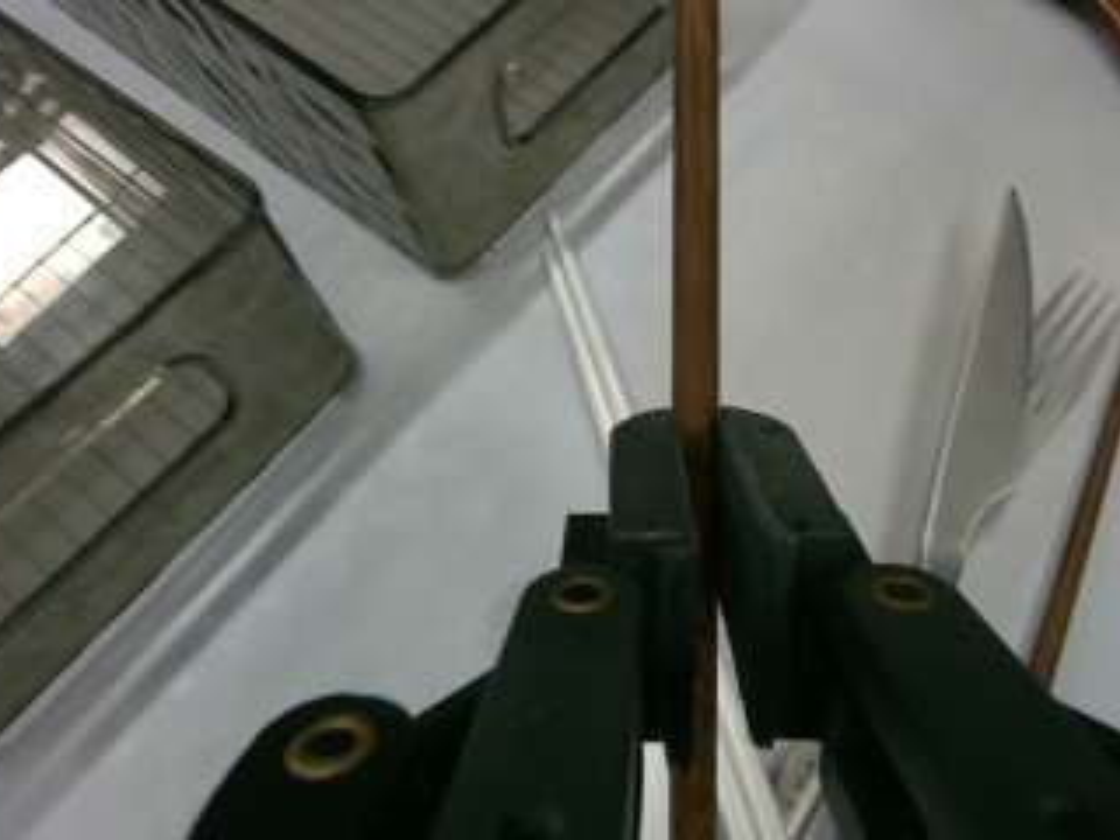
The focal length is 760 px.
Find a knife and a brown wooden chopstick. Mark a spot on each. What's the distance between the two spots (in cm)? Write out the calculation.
Knife: pixel (971, 484), depth ≈ 20.5 cm
Brown wooden chopstick: pixel (1051, 628), depth ≈ 20.2 cm
Offset across the image ≈ 4.3 cm
Depth offset = 20.5 - 20.2 = 0.3 cm
Total distance = sqrt(offset across the image^2 + depth offset^2) = sqrt(4.3^2 + 0.3^2) = 4.3 cm
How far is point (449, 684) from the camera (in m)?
0.201
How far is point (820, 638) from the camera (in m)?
0.074
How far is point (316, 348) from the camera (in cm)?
20.7
